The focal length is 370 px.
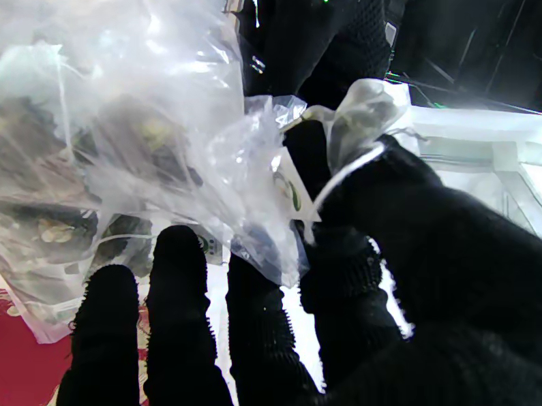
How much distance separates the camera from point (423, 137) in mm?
994

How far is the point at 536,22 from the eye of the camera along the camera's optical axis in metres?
2.520

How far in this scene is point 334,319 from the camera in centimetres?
10.2

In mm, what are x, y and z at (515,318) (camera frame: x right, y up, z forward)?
(37, -18, 57)

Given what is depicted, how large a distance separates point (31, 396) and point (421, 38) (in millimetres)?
2889

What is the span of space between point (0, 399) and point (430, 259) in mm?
212

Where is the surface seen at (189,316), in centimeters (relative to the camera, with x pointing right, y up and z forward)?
(-2.5, -3.4, 11.1)

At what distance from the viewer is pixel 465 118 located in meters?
1.079

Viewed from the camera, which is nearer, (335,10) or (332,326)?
(332,326)

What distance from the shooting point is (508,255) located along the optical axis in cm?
6.2

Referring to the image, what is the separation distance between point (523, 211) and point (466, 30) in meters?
2.254

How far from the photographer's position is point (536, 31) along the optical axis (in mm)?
2528

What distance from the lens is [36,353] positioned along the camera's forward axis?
0.182 m

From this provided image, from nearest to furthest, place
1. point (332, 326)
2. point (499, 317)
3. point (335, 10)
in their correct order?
point (499, 317)
point (332, 326)
point (335, 10)

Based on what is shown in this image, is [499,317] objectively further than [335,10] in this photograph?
No

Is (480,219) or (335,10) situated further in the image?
(335,10)

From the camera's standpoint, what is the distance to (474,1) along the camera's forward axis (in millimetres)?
2516

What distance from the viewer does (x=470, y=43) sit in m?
2.570

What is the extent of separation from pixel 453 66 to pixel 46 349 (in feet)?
9.664

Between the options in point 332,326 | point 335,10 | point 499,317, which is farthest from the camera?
point 335,10

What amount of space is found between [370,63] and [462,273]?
152mm

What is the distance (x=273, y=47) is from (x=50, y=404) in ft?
0.667

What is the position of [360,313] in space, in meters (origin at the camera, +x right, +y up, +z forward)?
(0.024, -0.030, 0.100)
